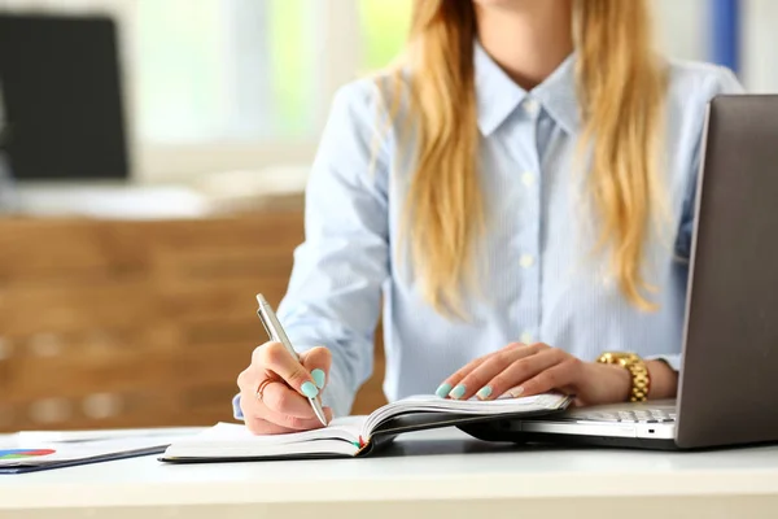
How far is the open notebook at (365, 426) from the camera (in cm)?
176.9
